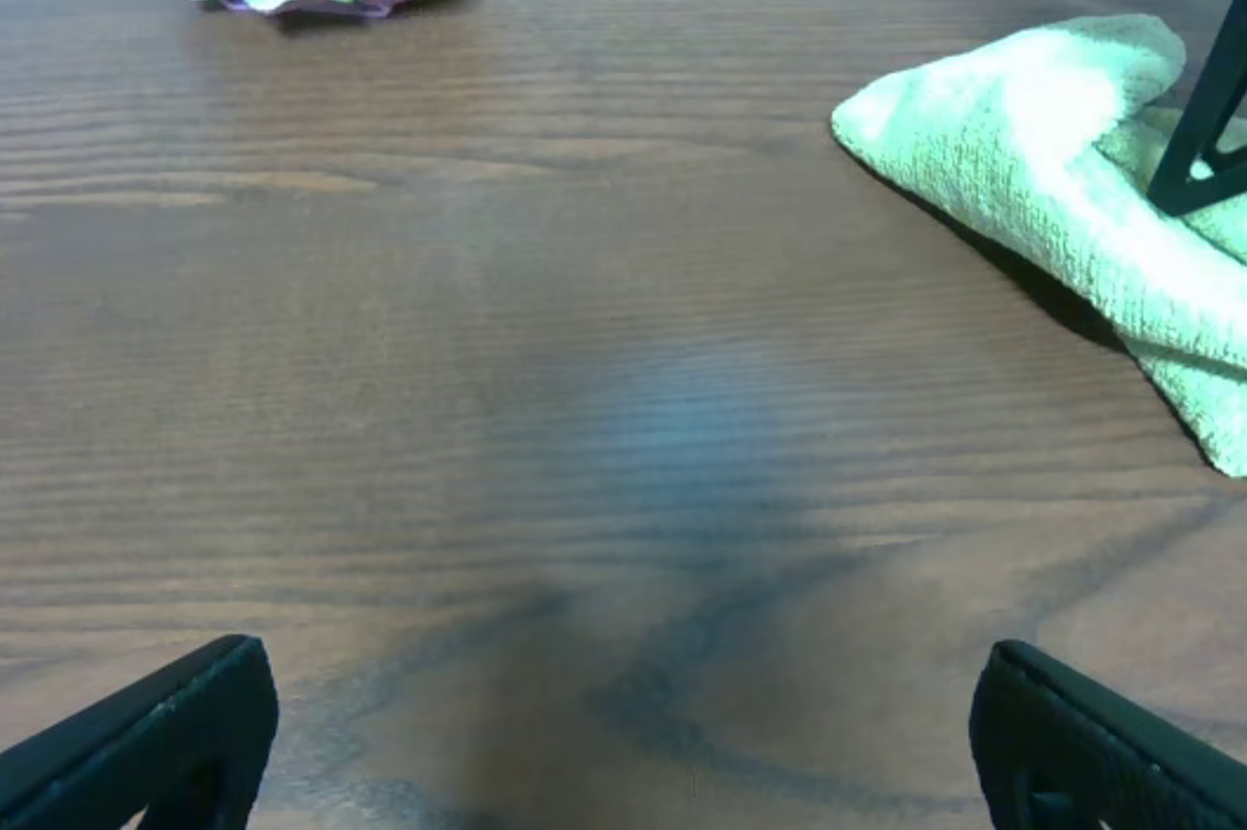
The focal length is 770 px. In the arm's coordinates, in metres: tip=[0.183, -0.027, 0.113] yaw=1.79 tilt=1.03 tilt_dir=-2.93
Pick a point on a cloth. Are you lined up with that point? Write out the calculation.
Cloth: at (1017, 133)
Spot straight below the gripper: (600, 792)
Gap right in the image ≈ 0.145 m
Gap up in the image ≈ 0.209 m
Image right, in the arm's axes = (cos(yaw), sin(yaw)) = (cos(1.79), sin(1.79)) = (-0.217, 0.976)
Image up, in the arm's axes = (-sin(yaw), cos(yaw)) = (-0.976, -0.217)
Move = gap right * image right + gap up * image up = 0.145 * (-0.217, 0.976) + 0.209 * (-0.976, -0.217) = (-0.235, 0.096) m
Target = tip + move = (0.183, -0.027) + (-0.235, 0.096) = (-0.052, 0.069) m
Length of the move = sqrt((-0.235)^2 + 0.096^2) = 0.254 m
Lined up (within 0.02 m)? 0.254 >= 0.02, so no
